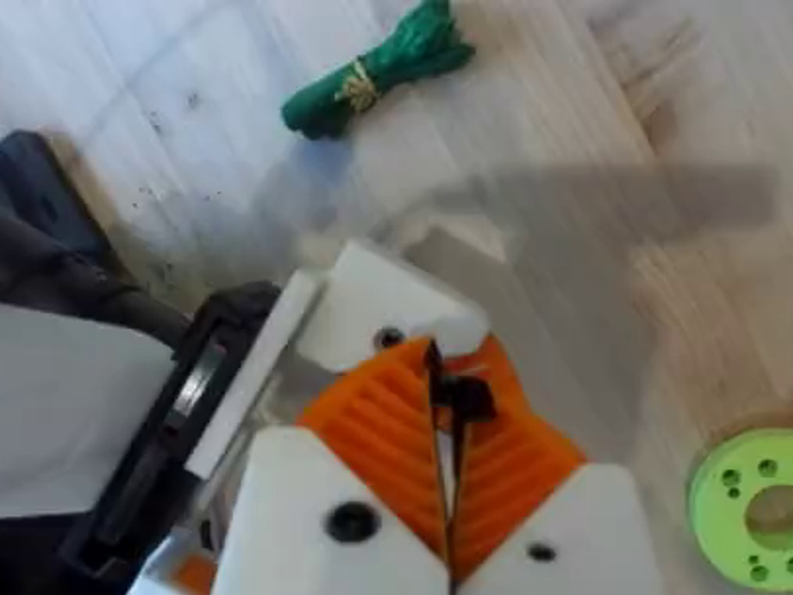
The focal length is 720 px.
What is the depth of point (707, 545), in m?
0.39
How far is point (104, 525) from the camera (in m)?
0.23
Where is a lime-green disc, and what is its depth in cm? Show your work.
Location: (778, 558)
Edges: (778, 429), (778, 592)
Apparent size = 592 - 429 = 163 px
Real size: about 9.0 cm
Depth = focal length * real size / apparent size = 720 * 9.0 / 163 = 39.8 cm
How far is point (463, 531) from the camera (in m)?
0.15
